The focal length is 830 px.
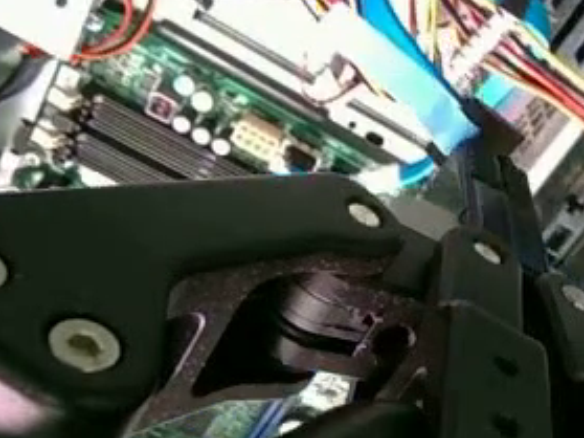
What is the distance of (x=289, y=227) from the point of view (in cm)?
10.5

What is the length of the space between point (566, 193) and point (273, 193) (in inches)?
5.02

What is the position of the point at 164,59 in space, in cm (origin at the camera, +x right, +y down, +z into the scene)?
(-5.1, -6.6, 35.6)

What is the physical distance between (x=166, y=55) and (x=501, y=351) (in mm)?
284

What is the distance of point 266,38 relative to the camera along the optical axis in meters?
0.354

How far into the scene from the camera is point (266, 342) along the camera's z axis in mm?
111

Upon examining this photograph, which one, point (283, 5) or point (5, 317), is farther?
point (283, 5)

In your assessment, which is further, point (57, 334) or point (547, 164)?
point (547, 164)

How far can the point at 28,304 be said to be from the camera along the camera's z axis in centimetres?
7.6

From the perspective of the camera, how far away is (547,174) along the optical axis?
0.213 m

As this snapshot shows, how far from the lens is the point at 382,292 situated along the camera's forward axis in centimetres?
11.3

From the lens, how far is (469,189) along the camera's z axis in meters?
0.144

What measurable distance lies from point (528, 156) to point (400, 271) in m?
0.122

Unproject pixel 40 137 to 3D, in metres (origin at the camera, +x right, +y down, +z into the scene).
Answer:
(-0.101, -0.033, 0.359)

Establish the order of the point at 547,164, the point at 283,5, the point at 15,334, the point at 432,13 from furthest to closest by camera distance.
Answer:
the point at 283,5
the point at 432,13
the point at 547,164
the point at 15,334

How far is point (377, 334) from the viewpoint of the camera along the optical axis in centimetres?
11.5

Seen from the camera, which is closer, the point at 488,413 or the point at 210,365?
the point at 488,413

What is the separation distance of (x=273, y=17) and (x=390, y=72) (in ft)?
0.682

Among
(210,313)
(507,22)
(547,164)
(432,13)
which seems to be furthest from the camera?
(432,13)

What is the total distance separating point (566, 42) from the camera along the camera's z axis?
246 millimetres

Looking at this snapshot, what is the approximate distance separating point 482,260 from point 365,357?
2.4 centimetres

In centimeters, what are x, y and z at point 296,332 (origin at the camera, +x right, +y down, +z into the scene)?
(0.1, 1.5, 11.1)

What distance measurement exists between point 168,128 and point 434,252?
257 mm
